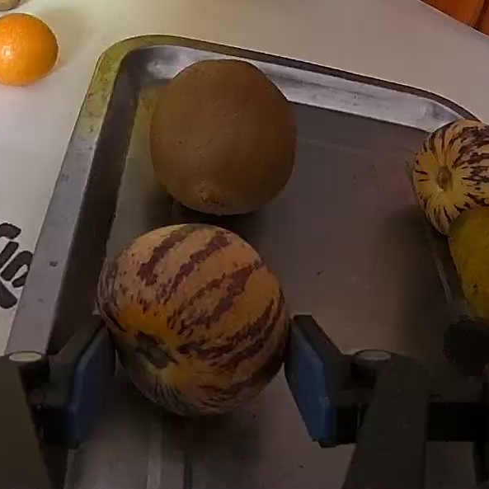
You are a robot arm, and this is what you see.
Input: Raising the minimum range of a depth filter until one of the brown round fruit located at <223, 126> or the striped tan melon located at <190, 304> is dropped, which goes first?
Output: The striped tan melon
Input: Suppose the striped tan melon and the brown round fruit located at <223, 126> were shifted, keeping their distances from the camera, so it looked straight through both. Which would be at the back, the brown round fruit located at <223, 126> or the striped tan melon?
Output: The brown round fruit
